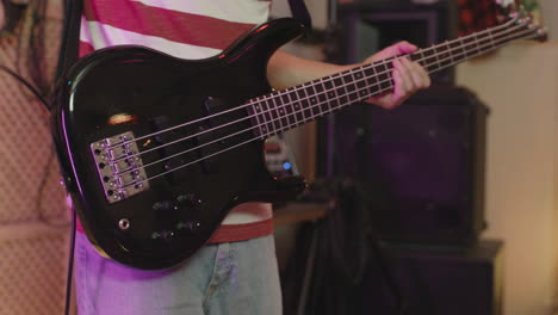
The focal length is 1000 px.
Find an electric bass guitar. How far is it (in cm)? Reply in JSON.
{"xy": [202, 133], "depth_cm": 164.0}
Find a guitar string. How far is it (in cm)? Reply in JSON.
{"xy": [253, 140], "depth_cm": 171.3}
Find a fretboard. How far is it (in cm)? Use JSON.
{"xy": [371, 80], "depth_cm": 187.0}
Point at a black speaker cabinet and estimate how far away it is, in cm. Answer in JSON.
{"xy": [415, 164], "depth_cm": 336.6}
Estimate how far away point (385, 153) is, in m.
3.402
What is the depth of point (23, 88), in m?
2.003
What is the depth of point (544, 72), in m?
3.798
